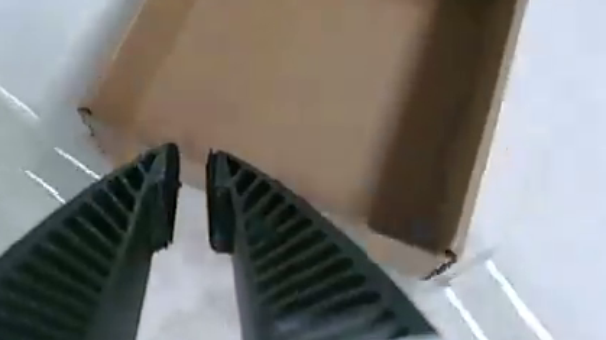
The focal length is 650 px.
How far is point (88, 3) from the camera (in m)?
0.346
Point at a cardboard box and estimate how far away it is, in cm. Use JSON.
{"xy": [323, 34], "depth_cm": 32.9}
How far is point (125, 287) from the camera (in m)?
0.105
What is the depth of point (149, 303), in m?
0.277
